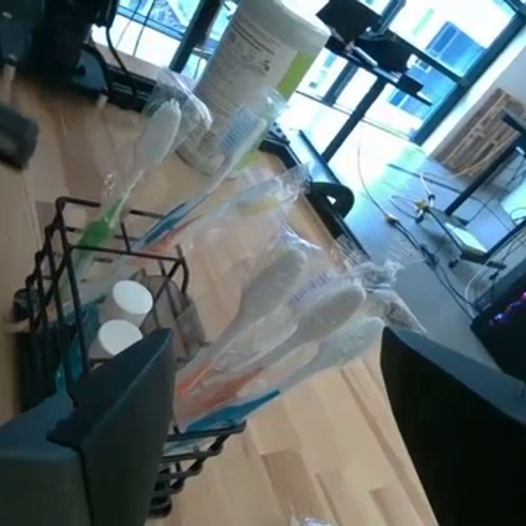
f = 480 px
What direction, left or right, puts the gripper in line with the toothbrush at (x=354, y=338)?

Right

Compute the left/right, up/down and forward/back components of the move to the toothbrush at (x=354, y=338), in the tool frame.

Right 3.7 cm, down 4.4 cm, forward 7.9 cm

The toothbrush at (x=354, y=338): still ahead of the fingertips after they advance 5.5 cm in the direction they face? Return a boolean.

True

